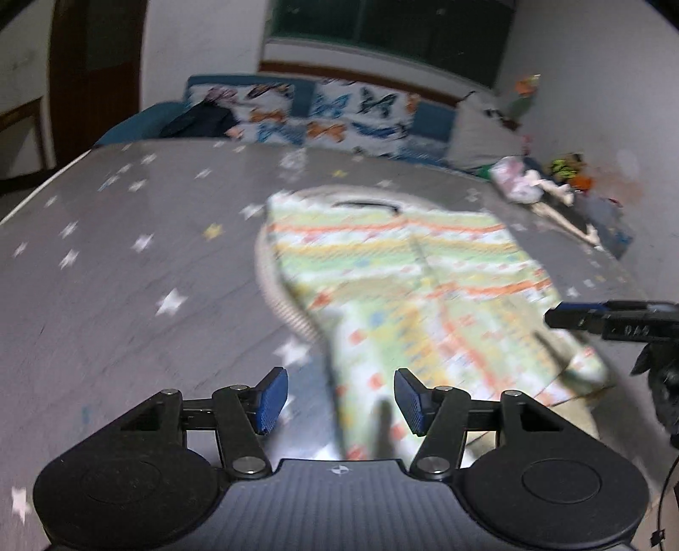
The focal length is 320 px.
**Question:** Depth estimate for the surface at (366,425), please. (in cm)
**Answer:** Around 16.5 cm

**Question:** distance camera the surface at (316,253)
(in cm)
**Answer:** Around 30.4 cm

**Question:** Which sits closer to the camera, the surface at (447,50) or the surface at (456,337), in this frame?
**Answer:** The surface at (456,337)

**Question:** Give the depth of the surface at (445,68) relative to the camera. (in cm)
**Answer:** Around 213.9 cm

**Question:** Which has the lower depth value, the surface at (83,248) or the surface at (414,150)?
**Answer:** The surface at (83,248)

